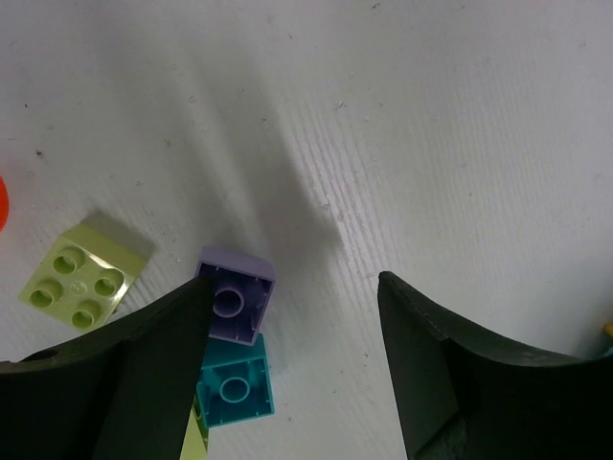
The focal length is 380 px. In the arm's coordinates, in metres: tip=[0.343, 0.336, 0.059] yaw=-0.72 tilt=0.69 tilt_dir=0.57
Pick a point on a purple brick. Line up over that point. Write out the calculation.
Purple brick: at (243, 278)
Where the gripper would land: (283, 261)
Gap right in the image ≈ -0.020 m
Gap up in the image ≈ 0.000 m
Image right, in the arm's axes = (cos(yaw), sin(yaw)) = (cos(-0.72), sin(-0.72)) = (0.752, -0.659)
Image up, in the arm's axes = (-sin(yaw), cos(yaw)) = (0.659, 0.752)
Move = gap right · image right + gap up · image up = -0.020 · (0.752, -0.659) + 0.000 · (0.659, 0.752) = (-0.015, 0.013) m
Target = tip + move = (0.343, 0.336) + (-0.015, 0.013) = (0.328, 0.349) m
Distance to move = √((-0.015)² + 0.013²) = 0.01985 m
Lined up before moving (within 0.02 m)? 0.01985 < 0.02, so yes
